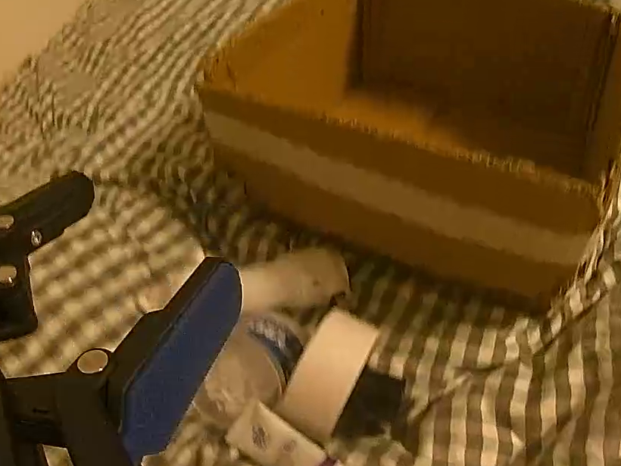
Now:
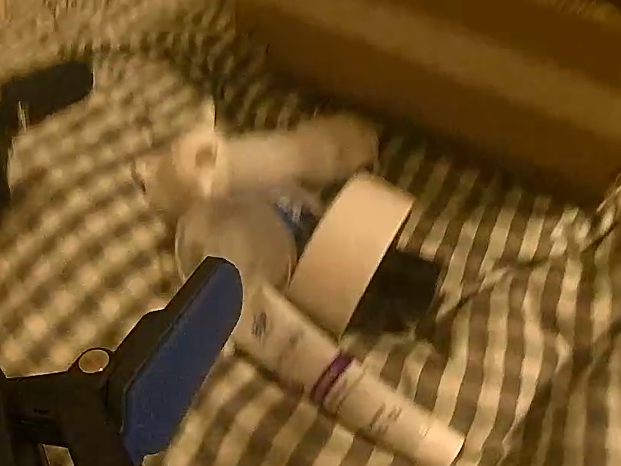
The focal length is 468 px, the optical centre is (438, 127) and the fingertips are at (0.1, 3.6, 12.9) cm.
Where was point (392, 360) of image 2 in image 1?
[370, 460]
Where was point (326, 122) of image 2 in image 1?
[300, 255]
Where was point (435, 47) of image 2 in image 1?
[389, 196]
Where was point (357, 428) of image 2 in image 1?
out of view
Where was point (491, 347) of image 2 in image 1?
[454, 444]
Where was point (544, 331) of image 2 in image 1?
[499, 428]
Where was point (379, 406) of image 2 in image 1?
out of view
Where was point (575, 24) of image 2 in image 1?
[507, 179]
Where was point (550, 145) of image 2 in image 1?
[498, 269]
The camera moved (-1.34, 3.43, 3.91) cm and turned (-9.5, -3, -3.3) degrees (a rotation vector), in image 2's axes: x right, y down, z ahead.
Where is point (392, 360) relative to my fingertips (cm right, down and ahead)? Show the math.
In image 1: (370, 460)
Lens distortion: too large to triangulate
Estimated depth ≈ 19.1 cm
Right of the camera ≈ -2.1 cm
Down from the camera ≈ 10.5 cm
Offset = (right, down, depth) - fingertips = (-2.1, 10.5, 19.1) - (0.1, 3.6, 12.9) = (-2.2, 6.9, 6.2) cm
Would closing now pinch that exact spot? no
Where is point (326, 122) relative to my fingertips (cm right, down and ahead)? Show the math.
In image 1: (300, 255)
Lens distortion: too large to triangulate
Estimated depth ≈ 28.6 cm
Right of the camera ≈ -7.0 cm
Down from the camera ≈ -0.3 cm
Offset = (right, down, depth) - fingertips = (-7.0, -0.3, 28.6) - (0.1, 3.6, 12.9) = (-7.1, -3.9, 15.7) cm
Would closing now pinch that exact spot? no
